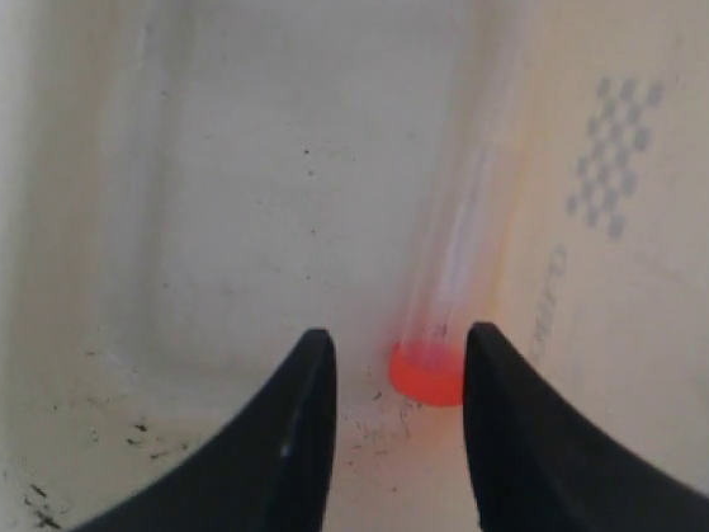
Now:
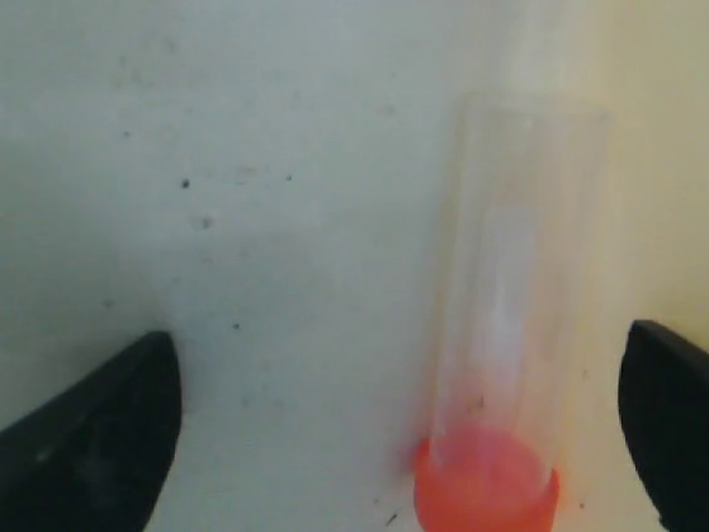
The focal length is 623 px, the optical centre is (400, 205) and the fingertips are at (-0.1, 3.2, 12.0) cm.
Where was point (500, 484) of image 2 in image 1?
[437, 368]
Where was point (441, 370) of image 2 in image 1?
[411, 305]
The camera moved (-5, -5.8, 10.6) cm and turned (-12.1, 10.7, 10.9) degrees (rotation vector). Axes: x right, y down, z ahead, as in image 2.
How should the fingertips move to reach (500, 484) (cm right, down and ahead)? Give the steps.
In image 1: (437, 368)
Lens distortion: small
Without the rotation = (437, 368) rotated by (12.1, -10.7, -10.9) degrees = (338, 235)
Shift in y = 235 − 484 = -249 px
Pixels from centre = 235 − 205 = 30 px
Depth = (focal length × move down − pixels from centre × move ahead) / shift = (623 × (-5.8) − 30 × 10.6) / (-249) = (-3613.4 − 318) / (-249) = -3931.4 / (-249) = 15.8 cm
Right of the camera = (x − centre x) × depth / focal length = (500 − 400) × 15.8 / 623 = 2.5 cm
Down from the camera = (y − centre y) × depth / focal length = (484 − 205) × 15.8 / 623 = 7.1 cm
Offset = (right, down, depth) − fingertips = (2.5, 7.1, 15.8) − (-0.1, 3.2, 12.0) = (2.6, 3.9, 3.8) cm
Between the fingers? no
